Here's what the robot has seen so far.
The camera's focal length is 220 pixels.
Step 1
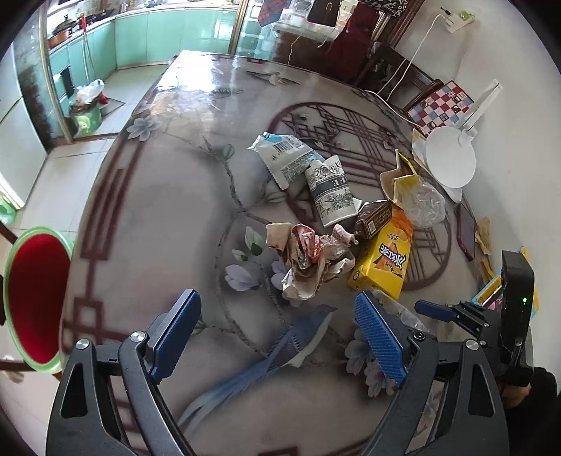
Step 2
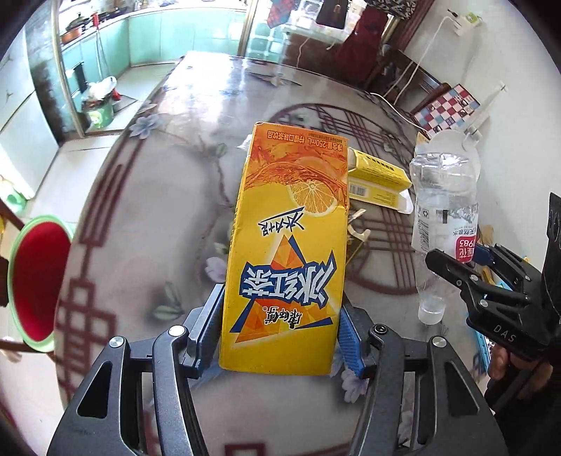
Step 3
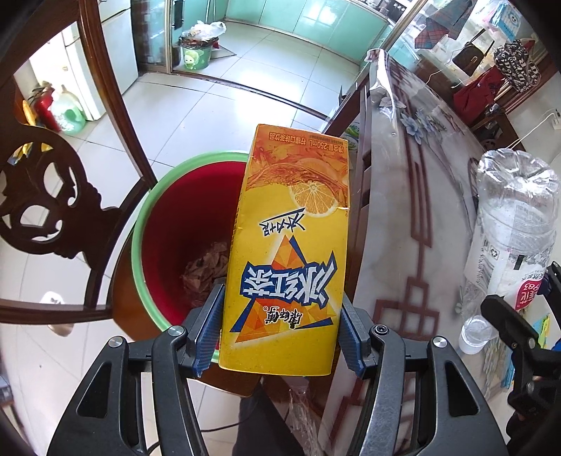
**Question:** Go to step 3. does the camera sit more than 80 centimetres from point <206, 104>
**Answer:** Yes

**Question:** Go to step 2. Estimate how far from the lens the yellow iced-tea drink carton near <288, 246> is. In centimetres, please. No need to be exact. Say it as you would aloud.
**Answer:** Ten centimetres

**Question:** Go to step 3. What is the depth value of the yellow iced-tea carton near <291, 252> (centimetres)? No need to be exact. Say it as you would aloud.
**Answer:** Ten centimetres

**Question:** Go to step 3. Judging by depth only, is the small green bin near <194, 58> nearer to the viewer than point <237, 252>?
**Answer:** No

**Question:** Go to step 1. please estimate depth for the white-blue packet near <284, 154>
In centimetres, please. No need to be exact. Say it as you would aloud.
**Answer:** Twenty-six centimetres

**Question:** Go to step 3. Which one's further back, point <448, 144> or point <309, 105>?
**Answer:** Point <309, 105>

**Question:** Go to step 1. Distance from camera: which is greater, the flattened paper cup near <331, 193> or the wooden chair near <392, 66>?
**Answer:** The wooden chair

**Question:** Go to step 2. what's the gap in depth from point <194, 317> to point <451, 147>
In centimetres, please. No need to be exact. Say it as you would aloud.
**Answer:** Twenty-eight centimetres

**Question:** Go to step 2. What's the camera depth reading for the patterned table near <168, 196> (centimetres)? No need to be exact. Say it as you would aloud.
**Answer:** Twenty-four centimetres

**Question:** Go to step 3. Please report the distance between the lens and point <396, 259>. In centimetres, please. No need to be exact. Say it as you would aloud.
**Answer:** Nineteen centimetres

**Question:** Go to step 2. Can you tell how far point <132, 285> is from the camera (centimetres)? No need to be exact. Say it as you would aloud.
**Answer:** Eighteen centimetres

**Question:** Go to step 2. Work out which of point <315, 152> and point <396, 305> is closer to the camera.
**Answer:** Point <315, 152>

